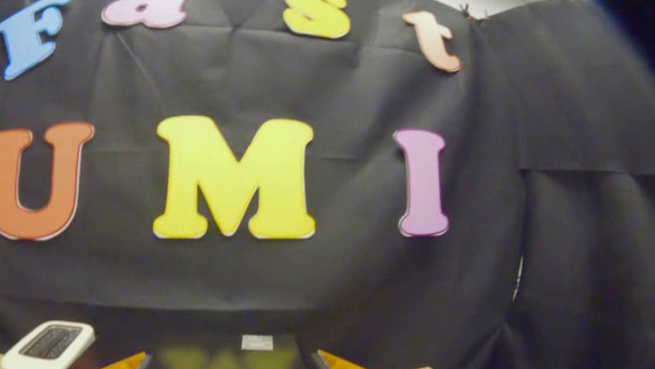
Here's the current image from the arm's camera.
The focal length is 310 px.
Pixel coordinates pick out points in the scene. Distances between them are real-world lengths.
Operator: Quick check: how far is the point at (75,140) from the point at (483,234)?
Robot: Roughly 1.157 metres.
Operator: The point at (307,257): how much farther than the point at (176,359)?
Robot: Roughly 0.367 metres.
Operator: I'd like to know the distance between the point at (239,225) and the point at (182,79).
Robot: Roughly 0.436 metres.
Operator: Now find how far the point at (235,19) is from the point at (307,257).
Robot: Roughly 0.748 metres.
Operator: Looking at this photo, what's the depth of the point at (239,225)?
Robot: Roughly 0.676 metres.
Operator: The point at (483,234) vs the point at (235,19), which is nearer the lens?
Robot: The point at (235,19).
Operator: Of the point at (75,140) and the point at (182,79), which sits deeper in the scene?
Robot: The point at (182,79).
